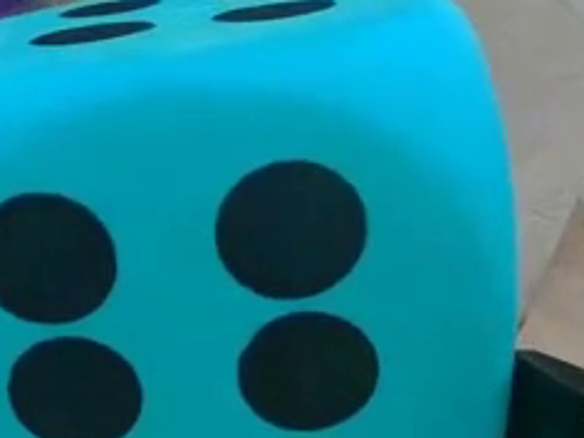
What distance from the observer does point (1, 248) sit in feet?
0.29

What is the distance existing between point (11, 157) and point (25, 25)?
3.3cm

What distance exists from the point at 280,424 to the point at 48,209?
0.127 feet

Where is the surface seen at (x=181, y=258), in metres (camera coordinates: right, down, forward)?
(-0.013, 0.005, 0.091)

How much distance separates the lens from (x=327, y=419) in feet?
0.33

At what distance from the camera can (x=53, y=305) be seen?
92 millimetres

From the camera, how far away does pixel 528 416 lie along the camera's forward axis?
10.6 cm

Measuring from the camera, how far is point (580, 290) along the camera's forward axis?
0.19 metres

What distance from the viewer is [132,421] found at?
97 mm

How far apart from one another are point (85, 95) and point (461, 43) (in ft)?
0.14

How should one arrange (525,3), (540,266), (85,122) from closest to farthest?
(85,122)
(525,3)
(540,266)

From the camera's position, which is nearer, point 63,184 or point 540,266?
point 63,184

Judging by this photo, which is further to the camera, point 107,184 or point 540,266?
point 540,266

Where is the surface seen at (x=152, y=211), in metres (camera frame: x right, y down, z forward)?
(-0.016, -0.001, 0.089)

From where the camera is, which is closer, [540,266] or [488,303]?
[488,303]

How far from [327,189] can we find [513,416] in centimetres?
4.2

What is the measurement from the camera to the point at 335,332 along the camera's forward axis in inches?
3.78

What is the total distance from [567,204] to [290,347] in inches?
4.24

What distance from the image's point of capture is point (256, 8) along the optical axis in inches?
4.20

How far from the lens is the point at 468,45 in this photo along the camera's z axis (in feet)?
0.32

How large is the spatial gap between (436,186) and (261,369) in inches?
1.15

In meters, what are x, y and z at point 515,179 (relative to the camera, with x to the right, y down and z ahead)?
(0.046, -0.008, 0.182)

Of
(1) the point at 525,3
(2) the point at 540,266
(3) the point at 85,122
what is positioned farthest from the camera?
(2) the point at 540,266
